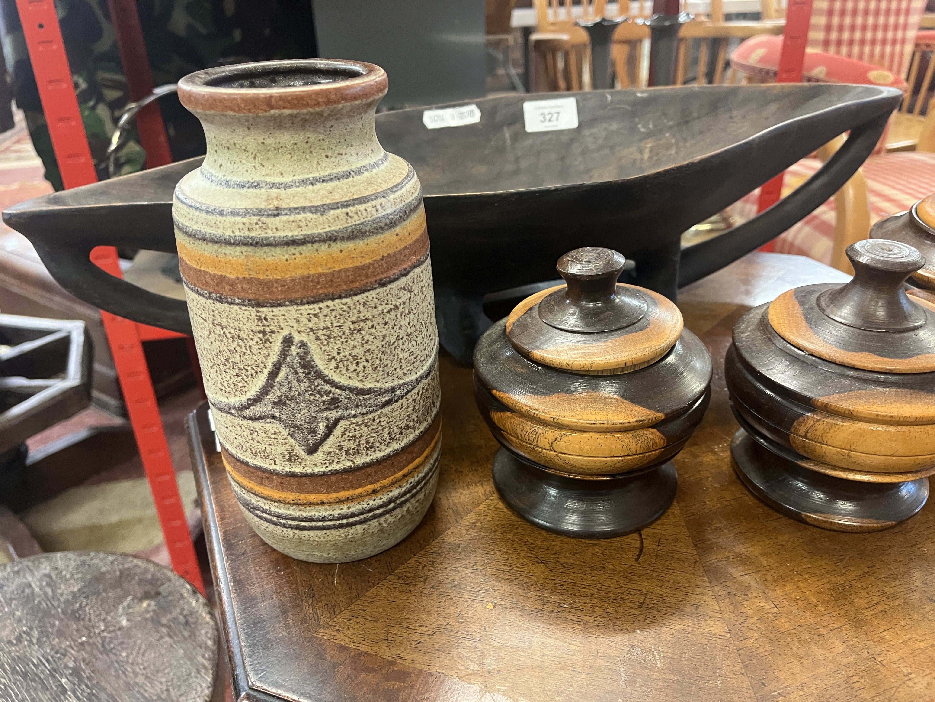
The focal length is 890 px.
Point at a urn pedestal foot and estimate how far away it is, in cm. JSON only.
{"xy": [824, 492], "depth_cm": 52.8}
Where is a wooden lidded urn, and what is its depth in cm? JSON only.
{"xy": [589, 399], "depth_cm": 46.6}
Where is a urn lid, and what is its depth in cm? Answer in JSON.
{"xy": [594, 319], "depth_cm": 48.8}
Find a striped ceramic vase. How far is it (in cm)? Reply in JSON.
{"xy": [310, 307], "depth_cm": 42.5}
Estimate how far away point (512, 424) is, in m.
0.485
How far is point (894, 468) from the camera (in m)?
0.481
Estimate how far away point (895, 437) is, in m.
0.464
